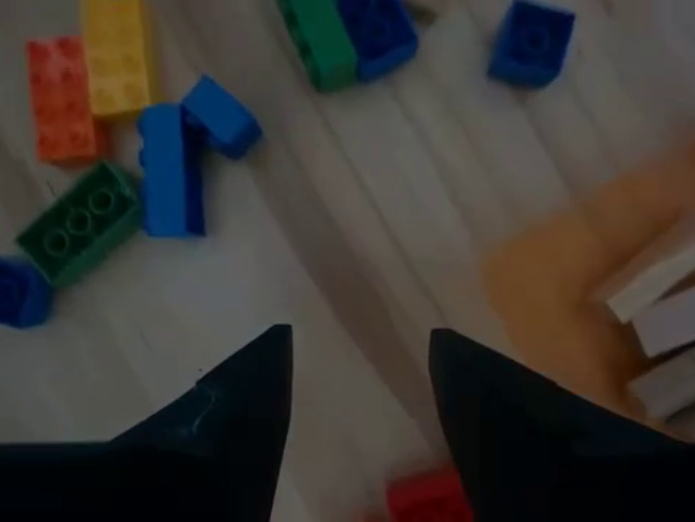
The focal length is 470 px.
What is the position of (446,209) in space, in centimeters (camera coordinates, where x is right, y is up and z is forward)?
(5.3, 2.8, 25.7)

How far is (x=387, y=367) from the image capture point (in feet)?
0.842

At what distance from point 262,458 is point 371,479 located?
20.1 centimetres

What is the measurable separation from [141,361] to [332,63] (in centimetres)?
18.8

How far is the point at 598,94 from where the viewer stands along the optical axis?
0.258 metres

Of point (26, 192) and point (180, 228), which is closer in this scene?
point (180, 228)

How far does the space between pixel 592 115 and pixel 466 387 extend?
0.227 m

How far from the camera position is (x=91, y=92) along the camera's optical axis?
23.4cm

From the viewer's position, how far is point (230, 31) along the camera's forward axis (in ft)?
0.836

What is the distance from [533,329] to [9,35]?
13.16 inches

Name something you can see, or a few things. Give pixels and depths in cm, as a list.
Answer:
- orange tray (578, 248): 25.8 cm

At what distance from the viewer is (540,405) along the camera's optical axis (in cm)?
7.0

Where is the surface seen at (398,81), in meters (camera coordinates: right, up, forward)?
(0.027, 0.097, 0.256)

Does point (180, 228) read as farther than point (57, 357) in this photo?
No

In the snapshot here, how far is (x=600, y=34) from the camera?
0.845 feet

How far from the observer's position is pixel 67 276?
0.774 feet

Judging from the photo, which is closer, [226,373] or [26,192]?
[226,373]

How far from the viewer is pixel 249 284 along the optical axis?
0.256m
